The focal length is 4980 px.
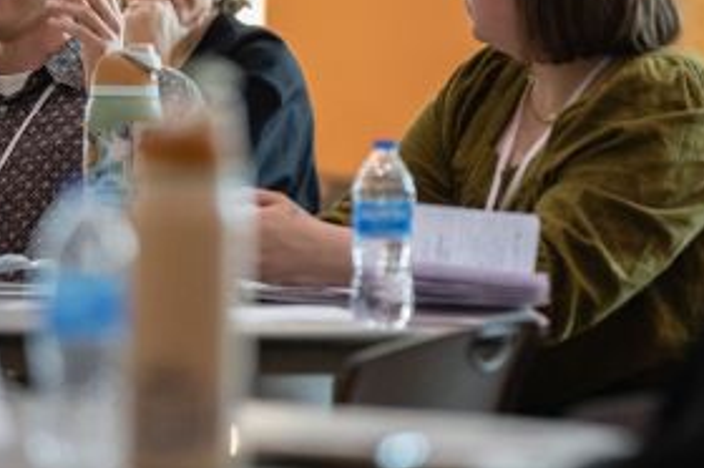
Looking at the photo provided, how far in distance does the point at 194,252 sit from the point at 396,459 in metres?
0.26

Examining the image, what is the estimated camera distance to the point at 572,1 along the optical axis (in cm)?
750

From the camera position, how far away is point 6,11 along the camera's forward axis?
8.15 m

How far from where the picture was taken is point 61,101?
7996 millimetres

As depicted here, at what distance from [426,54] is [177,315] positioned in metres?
9.48

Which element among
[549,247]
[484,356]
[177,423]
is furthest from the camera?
[549,247]

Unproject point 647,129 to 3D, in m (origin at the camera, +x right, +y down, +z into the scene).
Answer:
(0.43, -0.15, 7.22)

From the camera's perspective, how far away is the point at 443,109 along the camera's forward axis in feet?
26.9

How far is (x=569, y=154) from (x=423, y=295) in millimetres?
735

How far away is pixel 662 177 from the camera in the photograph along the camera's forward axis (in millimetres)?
7162

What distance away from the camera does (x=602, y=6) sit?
24.6 feet

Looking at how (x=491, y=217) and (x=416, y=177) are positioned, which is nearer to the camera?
(x=491, y=217)

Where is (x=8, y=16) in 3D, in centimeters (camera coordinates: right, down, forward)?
(-56, -36, 815)

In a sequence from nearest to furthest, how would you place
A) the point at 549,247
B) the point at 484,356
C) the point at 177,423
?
the point at 177,423 → the point at 484,356 → the point at 549,247

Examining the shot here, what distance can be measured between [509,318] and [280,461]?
2582 millimetres

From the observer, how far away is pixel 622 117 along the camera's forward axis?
7.33 m

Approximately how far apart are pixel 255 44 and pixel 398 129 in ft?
11.4

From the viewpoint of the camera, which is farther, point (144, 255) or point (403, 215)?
point (403, 215)

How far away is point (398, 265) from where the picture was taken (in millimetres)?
6541

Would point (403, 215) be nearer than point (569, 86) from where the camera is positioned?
Yes

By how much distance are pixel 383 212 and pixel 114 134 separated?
0.65 meters

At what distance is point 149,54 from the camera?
7114 millimetres

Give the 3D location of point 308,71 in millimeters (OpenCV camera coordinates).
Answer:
(-114, -420, 12890)
